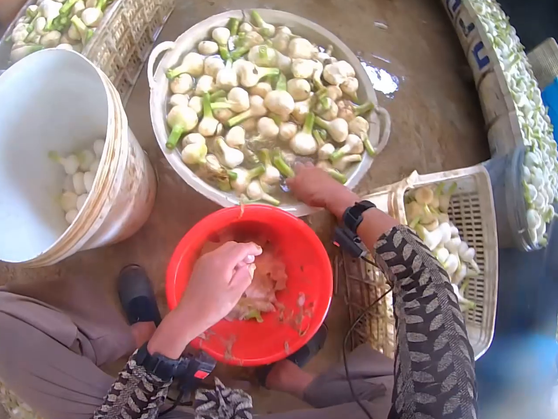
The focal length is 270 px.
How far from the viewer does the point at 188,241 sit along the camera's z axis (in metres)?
0.42

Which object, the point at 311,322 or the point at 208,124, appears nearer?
the point at 311,322

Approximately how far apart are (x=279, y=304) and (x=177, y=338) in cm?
34.5

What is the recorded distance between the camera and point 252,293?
1.909 feet

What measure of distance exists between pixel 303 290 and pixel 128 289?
41.5cm

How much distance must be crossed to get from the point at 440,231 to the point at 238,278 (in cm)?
52.6

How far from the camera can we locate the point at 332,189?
481 mm

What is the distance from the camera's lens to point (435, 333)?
0.23 m

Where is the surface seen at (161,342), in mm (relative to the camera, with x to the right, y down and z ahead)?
(-137, 162, 272)

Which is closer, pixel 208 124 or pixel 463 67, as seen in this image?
pixel 208 124

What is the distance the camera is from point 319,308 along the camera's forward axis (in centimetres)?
47.7

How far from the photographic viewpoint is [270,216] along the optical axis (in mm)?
471

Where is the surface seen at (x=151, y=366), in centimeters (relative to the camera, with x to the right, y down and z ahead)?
(-15.1, 19.4, 25.9)

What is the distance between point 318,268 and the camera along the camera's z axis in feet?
1.62

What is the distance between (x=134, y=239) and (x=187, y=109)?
0.34 metres

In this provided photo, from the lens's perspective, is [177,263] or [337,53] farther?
[337,53]

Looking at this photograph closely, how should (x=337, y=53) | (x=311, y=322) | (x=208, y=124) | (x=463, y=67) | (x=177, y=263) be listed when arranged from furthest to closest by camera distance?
(x=463, y=67) → (x=337, y=53) → (x=208, y=124) → (x=311, y=322) → (x=177, y=263)

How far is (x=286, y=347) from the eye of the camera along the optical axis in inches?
17.71

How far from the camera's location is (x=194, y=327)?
0.28 m

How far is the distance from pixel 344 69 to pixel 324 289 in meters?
0.51

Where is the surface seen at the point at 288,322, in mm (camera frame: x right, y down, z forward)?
(23, 235, 529)

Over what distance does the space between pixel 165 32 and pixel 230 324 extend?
845 mm

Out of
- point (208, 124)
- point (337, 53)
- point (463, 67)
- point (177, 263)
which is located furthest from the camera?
point (463, 67)
